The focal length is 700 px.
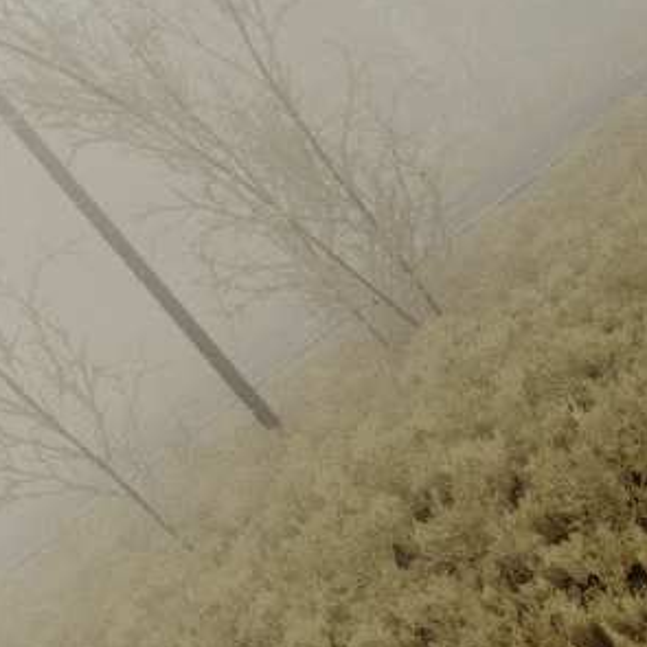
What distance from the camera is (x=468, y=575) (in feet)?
19.0

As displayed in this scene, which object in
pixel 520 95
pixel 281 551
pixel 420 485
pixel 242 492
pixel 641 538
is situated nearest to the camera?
pixel 641 538

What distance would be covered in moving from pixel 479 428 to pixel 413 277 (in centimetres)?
432

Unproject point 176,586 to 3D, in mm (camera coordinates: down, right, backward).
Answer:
(3569, -1895, -10141)

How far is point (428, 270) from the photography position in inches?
602

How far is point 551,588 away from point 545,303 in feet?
16.5

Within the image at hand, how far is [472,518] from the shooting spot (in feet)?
19.4

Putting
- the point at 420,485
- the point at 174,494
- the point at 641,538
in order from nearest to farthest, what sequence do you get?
the point at 641,538, the point at 420,485, the point at 174,494

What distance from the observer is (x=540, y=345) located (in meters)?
8.72

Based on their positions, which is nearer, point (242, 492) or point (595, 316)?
point (595, 316)

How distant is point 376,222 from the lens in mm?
11755

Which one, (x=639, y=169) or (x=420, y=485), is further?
(x=639, y=169)

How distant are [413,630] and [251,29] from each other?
33189 mm

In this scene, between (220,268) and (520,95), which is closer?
(520,95)

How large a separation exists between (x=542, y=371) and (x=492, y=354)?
1.46 meters

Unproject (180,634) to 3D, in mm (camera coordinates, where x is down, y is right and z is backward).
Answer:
(3580, -1554, -8594)

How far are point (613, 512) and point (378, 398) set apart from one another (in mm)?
5597
